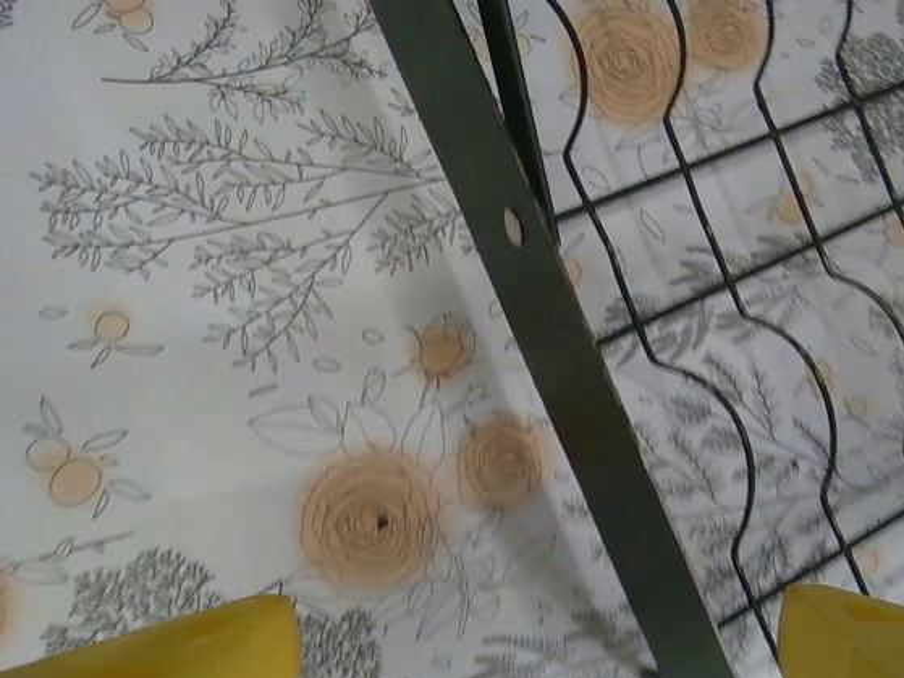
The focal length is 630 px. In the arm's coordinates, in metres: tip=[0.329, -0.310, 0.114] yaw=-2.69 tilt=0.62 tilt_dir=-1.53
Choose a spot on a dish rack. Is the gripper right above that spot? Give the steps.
Dish rack: pixel (482, 138)
Where the gripper would land: (445, 540)
Error right in the image ~ 0.000 m
Error up in the image ~ 0.093 m
Image right, in the arm's axes = (cos(yaw), sin(yaw)) = (cos(-2.69), sin(-2.69)) = (-0.900, -0.436)
Image up, in the arm's axes = (-sin(yaw), cos(yaw)) = (0.436, -0.900)
Move = error right * image right + error up * image up = 0.000 * (-0.900, -0.436) + 0.093 * (0.436, -0.900) = (0.041, -0.084) m
Target = tip + move = (0.329, -0.310) + (0.041, -0.084) = (0.370, -0.394) m
Distance to move = sqrt(0.041**2 + (-0.084)**2) = 0.093 m
Lined up (within 0.02 m)? 0.093 >= 0.02, so no
